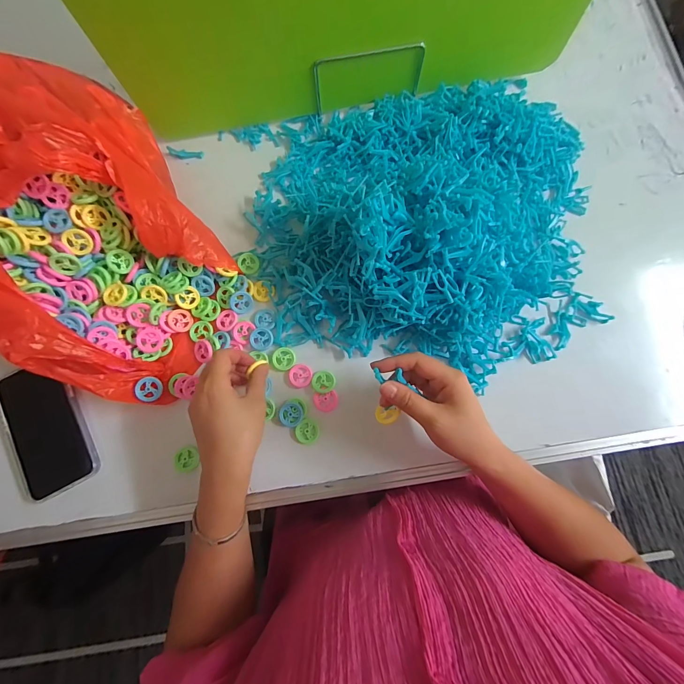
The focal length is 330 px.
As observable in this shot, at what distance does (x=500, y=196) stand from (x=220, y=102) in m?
0.438

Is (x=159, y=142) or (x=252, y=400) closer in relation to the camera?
(x=252, y=400)

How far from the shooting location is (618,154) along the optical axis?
0.487 meters

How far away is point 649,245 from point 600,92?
25.9cm

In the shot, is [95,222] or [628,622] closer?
[628,622]

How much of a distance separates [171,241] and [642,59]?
0.778m

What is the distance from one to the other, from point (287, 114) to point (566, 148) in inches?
17.06

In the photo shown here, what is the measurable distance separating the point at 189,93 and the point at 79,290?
12.78 inches

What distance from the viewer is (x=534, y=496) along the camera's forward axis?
324mm

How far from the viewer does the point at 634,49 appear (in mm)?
528

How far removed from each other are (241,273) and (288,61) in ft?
1.195

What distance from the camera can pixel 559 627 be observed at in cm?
23.1

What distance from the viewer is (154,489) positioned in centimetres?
39.4

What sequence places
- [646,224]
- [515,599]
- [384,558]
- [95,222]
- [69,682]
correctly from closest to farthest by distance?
[515,599] → [384,558] → [95,222] → [646,224] → [69,682]

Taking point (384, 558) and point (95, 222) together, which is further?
point (95, 222)

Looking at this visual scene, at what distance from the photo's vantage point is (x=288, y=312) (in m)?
0.434

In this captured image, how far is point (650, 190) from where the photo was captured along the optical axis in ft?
1.537

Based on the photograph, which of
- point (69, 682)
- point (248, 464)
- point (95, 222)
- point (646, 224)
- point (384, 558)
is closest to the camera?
point (384, 558)

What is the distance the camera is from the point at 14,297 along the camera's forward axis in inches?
12.88

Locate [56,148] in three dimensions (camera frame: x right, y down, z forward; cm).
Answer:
(-30.0, -20.4, 34.2)

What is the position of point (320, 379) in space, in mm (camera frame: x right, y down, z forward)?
(-27, 47, 408)

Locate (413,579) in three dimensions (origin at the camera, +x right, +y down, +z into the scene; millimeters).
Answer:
(58, 193, 266)

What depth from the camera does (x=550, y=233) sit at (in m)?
0.436
